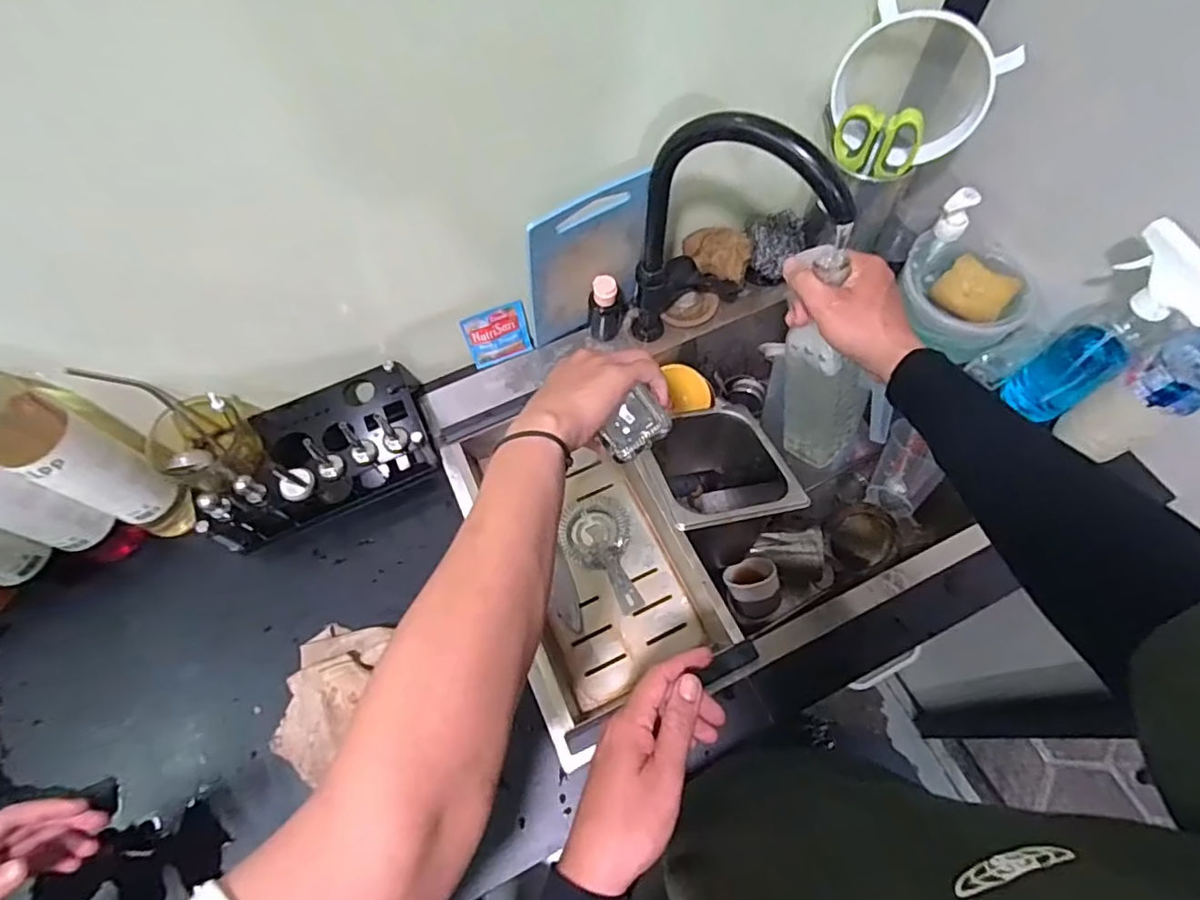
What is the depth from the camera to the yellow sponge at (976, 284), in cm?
68.7
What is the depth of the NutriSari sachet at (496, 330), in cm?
71.9
